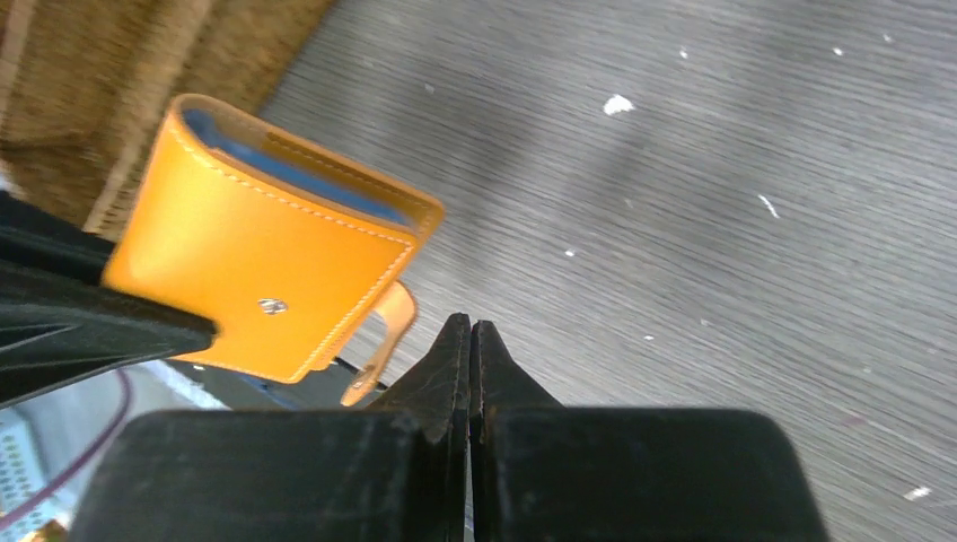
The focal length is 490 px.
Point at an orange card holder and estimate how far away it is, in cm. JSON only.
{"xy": [273, 237], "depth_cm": 13.4}
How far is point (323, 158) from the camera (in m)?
0.137
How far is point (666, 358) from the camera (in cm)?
21.0
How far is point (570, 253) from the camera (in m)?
0.213
